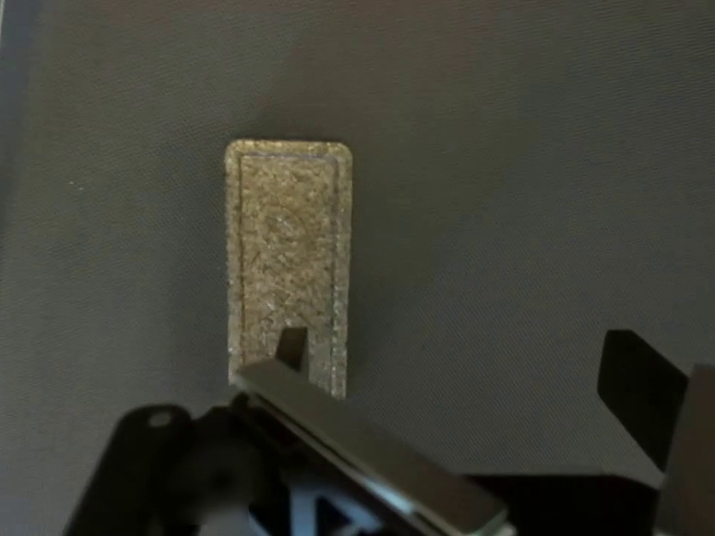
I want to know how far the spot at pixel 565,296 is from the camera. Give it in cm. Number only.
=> 25.5
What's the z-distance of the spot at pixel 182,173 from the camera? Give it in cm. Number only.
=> 24.0
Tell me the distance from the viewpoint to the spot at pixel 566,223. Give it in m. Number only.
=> 0.249
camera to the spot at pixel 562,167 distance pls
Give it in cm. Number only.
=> 24.3
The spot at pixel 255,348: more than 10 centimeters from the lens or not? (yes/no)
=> yes
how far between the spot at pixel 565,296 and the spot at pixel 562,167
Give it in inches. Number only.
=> 2.3
